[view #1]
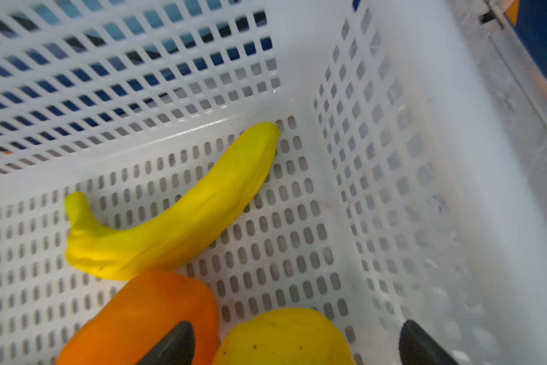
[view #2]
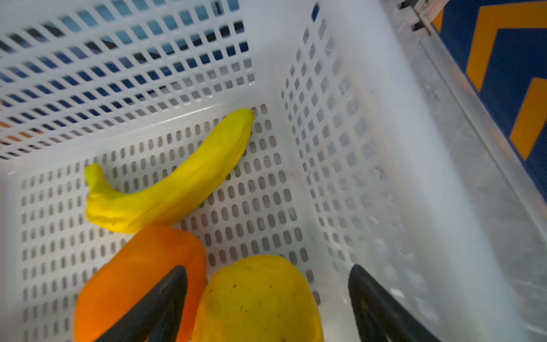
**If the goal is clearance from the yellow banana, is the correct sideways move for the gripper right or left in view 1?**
Right

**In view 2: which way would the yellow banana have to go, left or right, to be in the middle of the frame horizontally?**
Right

